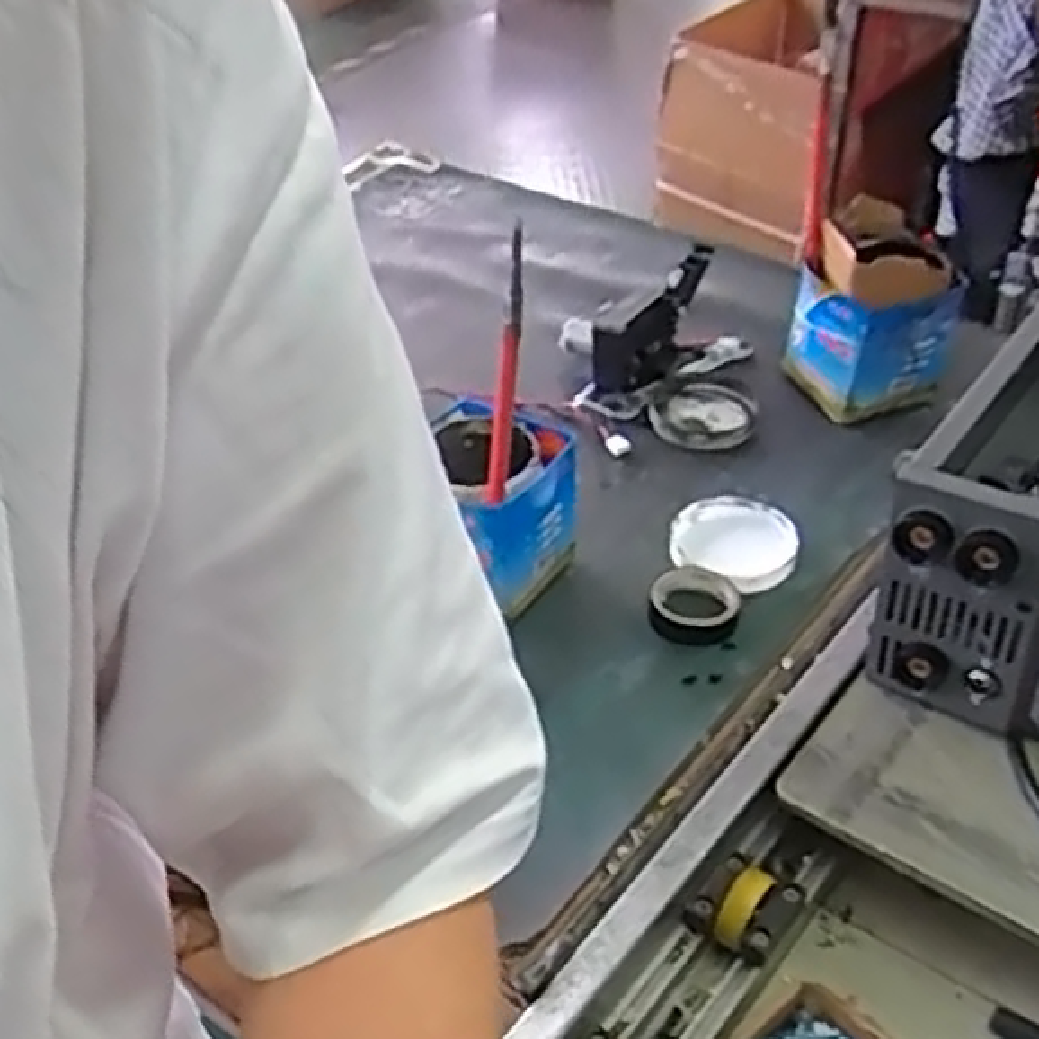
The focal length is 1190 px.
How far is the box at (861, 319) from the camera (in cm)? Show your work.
Edges: (845, 227), (845, 426)
Actual span ≈ 15.6 cm
Apparent span = 426 − 227 = 199 px
Distance from the camera = focal length × actual span ÷ apparent span = 1190 × 15.6 ÷ 199 = 93.3 cm
